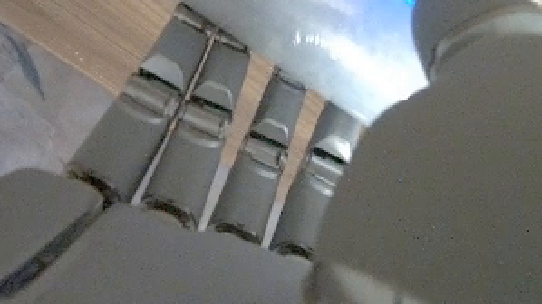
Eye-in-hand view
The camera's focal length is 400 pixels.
How far back from the lens is the spot at pixel column 80, row 120? Approx. 37 cm.
Please estimate how far the spot at pixel column 57, row 75 lies from the spot at pixel column 51, row 151. Approx. 7 cm.
camera to the spot at pixel column 28, row 47 distance pls Approx. 36 cm.
The spot at pixel column 11, row 140 — depth? Approx. 34 cm.
